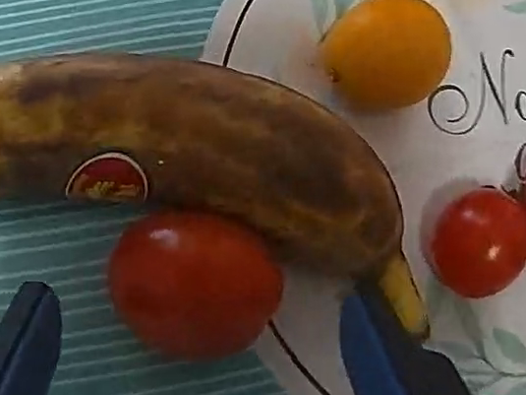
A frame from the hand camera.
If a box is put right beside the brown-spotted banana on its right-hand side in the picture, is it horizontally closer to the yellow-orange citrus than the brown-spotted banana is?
yes
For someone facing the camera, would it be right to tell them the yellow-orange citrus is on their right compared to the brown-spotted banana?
no
